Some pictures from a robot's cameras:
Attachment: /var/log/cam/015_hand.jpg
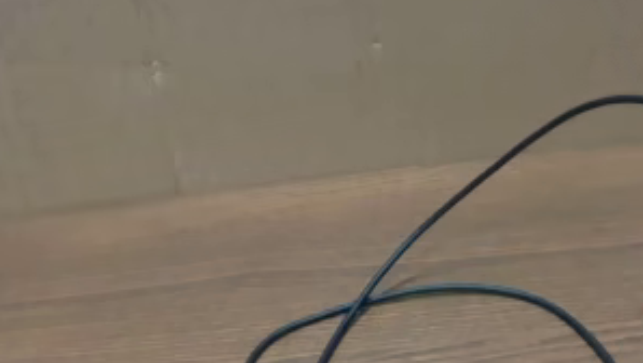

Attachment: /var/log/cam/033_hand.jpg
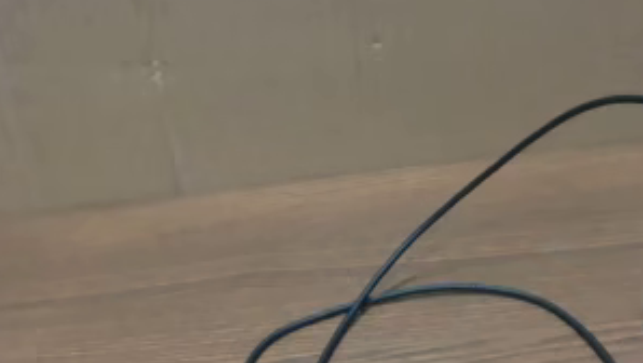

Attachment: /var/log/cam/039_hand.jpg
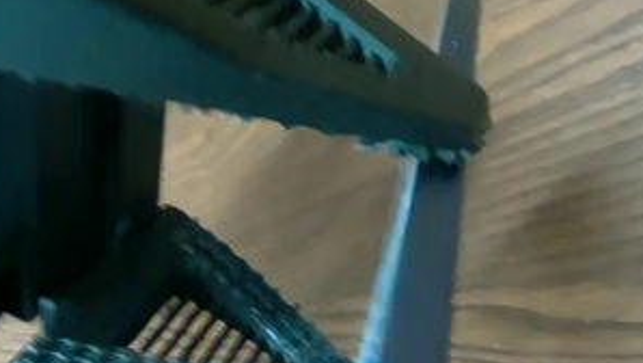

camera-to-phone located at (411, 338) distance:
0.084 meters
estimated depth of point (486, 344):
0.252 meters
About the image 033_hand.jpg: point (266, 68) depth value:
0.607 meters
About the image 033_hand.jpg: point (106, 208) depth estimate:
0.651 meters
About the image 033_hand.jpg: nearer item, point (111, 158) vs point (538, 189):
point (538, 189)
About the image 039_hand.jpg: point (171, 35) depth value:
0.096 meters
